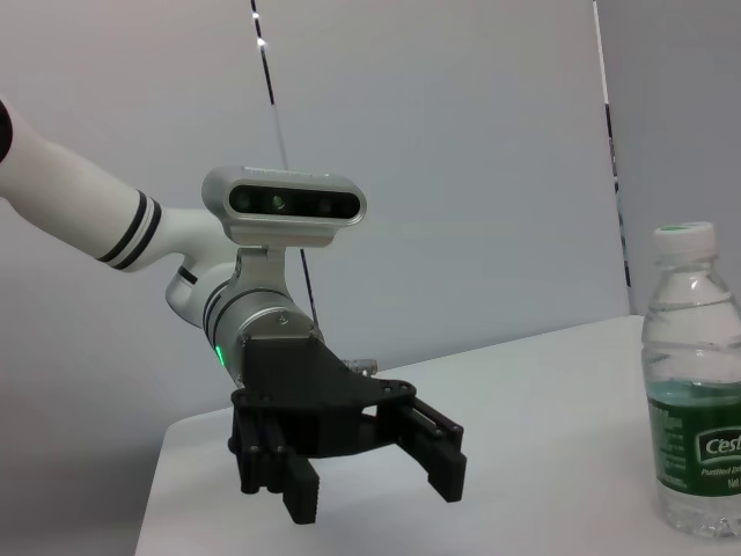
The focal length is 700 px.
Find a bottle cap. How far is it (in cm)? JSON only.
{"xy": [688, 242], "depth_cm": 38.6}
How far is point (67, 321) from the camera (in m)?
0.80
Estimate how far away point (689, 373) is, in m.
0.39
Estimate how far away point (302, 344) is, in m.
0.41
